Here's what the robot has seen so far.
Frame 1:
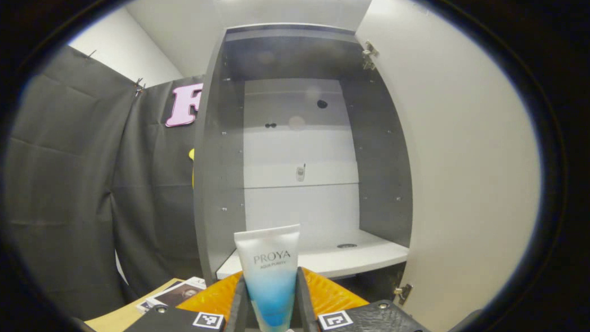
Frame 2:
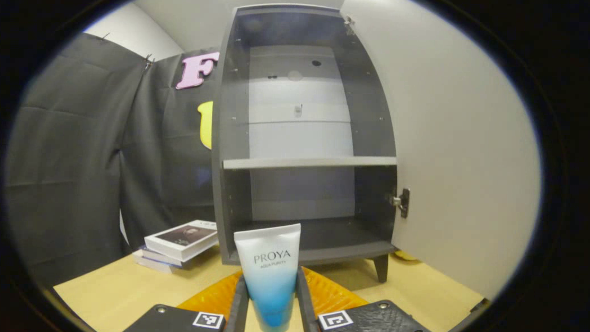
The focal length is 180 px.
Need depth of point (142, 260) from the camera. The depth is 35.2 centimetres.
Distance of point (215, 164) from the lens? About 32.3 centimetres.
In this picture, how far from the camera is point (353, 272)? Point (353, 272) sits about 43.8 centimetres away.
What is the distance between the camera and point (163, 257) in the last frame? 36.0 centimetres from the camera.
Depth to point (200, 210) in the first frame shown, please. Point (200, 210) in the first frame shown sits about 24.4 centimetres away.
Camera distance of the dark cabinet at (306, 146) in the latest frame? Somewhere near 64.0 centimetres.
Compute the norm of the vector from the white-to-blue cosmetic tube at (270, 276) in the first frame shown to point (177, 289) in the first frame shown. I'd say 65.6 centimetres.
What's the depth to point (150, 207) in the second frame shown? Somewhere near 78.4 centimetres.
